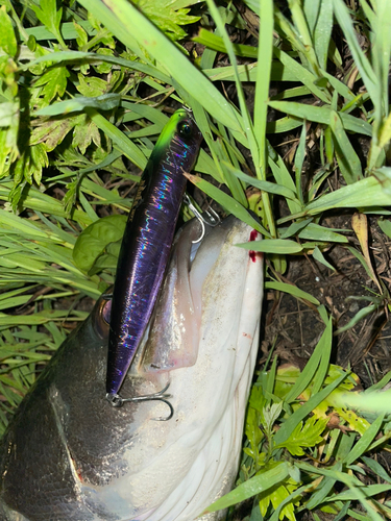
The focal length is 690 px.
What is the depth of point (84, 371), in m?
0.348
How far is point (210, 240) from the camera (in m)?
0.320
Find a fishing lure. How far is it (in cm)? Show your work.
Pixel: (148, 243)
Opposite edges: (108, 399), (184, 109)
Size in pixels = sqrt((184 - 108)^2 + (399 - 109)^2) = 300 px
True size: about 13.8 cm
Depth = focal length * true size / size in pixels = 690 * 13.8 / 300 = 31.7 cm
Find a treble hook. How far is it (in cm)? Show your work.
Pixel: (148, 397)
Opposite edges: (106, 398), (171, 404)
Size in pixels = sqrt((171 - 106)^2 + (404 - 398)^2) = 65 px
True size: about 3.1 cm
Depth = focal length * true size / size in pixels = 690 * 3.1 / 65 = 32.9 cm
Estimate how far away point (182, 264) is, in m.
0.320
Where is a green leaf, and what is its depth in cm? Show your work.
Pixel: (322, 116)
Opposite edges: (269, 101), (371, 128)
Size in pixels = sqrt((371 - 269)^2 + (128 - 101)^2) = 106 px
True size: about 4.5 cm
Depth = focal length * true size / size in pixels = 690 * 4.5 / 106 = 29.3 cm
